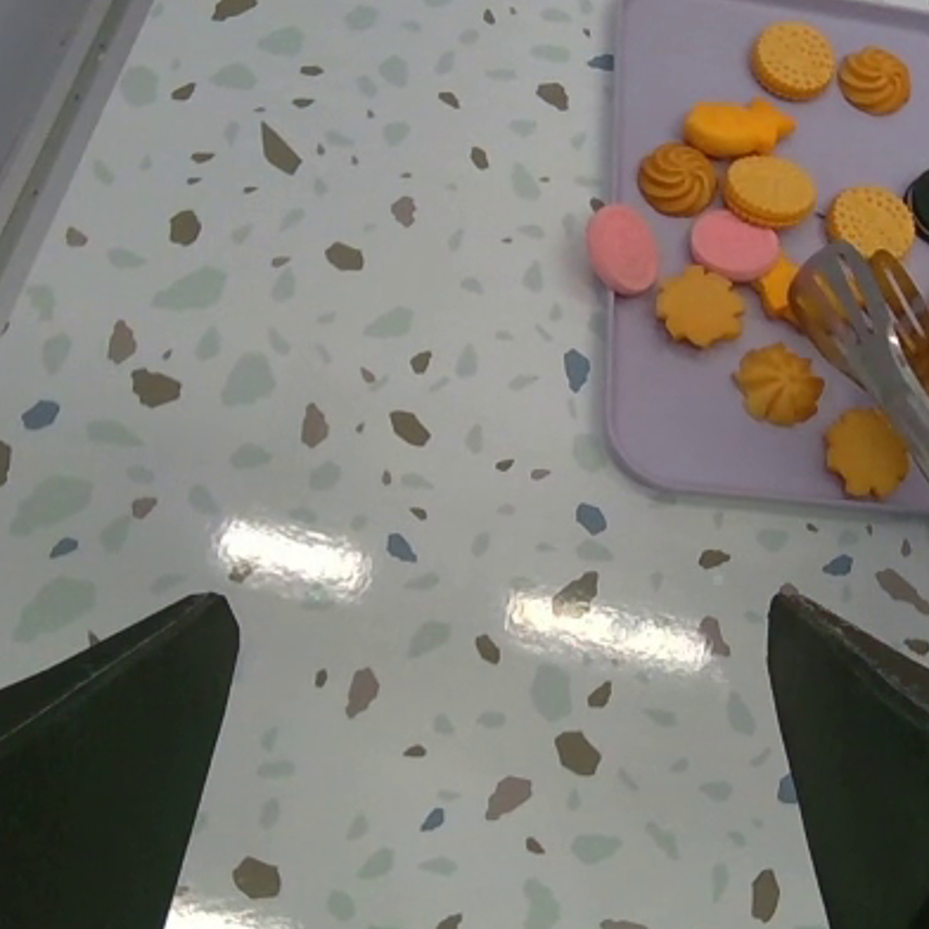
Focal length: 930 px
Toward which side of the image, left or right, must the small orange cookie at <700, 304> move to be horizontally centred? left
Does the small orange cookie measure over 7.6 cm across? No.
In camera-relative terms, what left/right, up/down and forward/back movement carries the small orange cookie at <700, 304> to the position of the lilac tray at <683, 434>? In centimeters, please. left 0.9, down 6.3, back 0.7
